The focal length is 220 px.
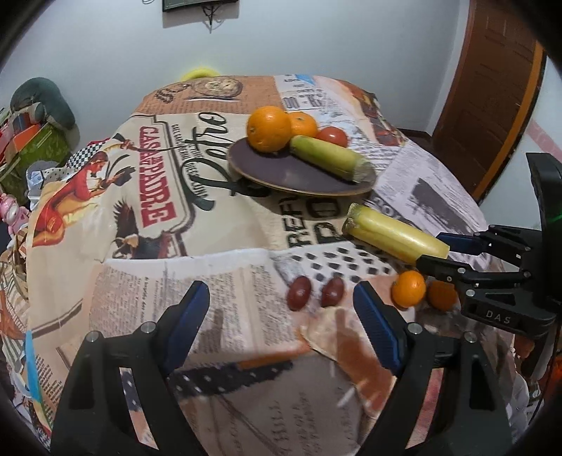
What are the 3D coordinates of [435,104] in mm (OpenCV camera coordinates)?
(1491, -1182, 1453)

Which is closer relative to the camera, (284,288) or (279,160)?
(284,288)

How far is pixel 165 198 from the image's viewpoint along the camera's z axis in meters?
0.215

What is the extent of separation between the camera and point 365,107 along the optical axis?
1.435 feet

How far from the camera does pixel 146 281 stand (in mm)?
159

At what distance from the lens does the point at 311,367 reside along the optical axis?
13.5 centimetres

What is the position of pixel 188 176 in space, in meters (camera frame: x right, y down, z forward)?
(-0.112, -0.059, 0.237)

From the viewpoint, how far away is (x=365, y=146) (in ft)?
1.092

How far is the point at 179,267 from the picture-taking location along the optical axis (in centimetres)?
17.3

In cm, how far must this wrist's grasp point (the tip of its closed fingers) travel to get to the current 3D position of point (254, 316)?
4.7

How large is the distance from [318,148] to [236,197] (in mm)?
123

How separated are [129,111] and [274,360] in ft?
4.723

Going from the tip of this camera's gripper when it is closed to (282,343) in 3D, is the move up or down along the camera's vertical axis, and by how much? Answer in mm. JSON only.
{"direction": "down", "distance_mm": 54}

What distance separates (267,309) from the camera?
0.524 ft

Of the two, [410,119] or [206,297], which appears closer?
[206,297]

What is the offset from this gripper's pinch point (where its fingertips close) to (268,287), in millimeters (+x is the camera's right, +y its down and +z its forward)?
(-11, 15, 41)

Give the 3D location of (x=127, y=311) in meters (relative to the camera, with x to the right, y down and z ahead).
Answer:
(-0.129, 0.072, 0.136)

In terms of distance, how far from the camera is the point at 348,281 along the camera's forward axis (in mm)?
182

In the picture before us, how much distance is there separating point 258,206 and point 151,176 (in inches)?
5.96

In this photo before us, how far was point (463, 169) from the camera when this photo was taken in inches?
54.44

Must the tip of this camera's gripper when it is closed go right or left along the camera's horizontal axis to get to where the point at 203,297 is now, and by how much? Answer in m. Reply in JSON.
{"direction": "left", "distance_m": 0.042}

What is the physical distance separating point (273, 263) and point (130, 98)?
1.356 m

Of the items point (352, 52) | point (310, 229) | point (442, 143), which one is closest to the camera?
point (310, 229)

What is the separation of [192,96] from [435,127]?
7.176 feet

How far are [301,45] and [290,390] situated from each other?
1.447 meters

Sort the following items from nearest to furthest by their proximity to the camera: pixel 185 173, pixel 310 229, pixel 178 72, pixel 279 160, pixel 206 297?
pixel 206 297 → pixel 310 229 → pixel 185 173 → pixel 279 160 → pixel 178 72
